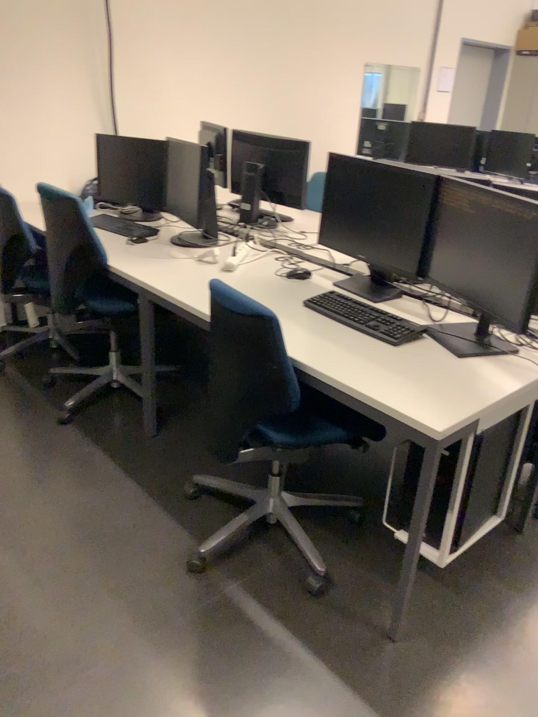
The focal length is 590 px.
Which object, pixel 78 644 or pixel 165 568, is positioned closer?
pixel 78 644

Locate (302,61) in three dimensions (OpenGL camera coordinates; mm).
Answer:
(264, 2196, -4508)

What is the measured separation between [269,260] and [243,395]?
1.13 meters

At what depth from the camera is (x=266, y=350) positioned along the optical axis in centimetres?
165

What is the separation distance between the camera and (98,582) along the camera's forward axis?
1874 millimetres

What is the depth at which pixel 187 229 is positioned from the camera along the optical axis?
3.17 metres

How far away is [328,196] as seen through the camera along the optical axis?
2406 mm

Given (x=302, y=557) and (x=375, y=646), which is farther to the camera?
(x=302, y=557)

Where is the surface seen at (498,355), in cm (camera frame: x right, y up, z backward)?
(73, -2, -187)

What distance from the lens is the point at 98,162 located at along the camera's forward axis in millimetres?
3643

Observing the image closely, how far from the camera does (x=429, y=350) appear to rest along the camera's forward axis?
189cm

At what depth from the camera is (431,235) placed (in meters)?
2.06

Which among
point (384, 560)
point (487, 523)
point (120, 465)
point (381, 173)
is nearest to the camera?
point (487, 523)

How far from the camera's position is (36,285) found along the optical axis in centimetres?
295

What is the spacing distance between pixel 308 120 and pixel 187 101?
3.66ft

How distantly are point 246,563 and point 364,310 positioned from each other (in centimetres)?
98

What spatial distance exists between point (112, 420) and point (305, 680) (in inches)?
59.7

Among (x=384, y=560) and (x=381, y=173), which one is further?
(x=381, y=173)

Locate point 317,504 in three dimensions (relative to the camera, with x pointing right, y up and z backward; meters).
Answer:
(0.18, -0.56, -2.16)

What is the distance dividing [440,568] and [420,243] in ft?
3.69

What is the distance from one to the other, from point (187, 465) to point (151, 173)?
1.70 m

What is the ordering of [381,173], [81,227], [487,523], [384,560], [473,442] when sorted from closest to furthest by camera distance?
[473,442]
[487,523]
[384,560]
[381,173]
[81,227]

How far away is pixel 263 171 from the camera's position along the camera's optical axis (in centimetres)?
331
